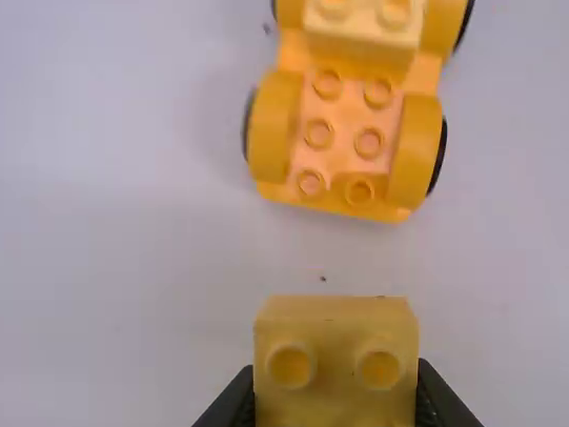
whats the distance gripper tips -> the yellow block
(A) 0.03 meters
(B) 0.02 meters
-> B
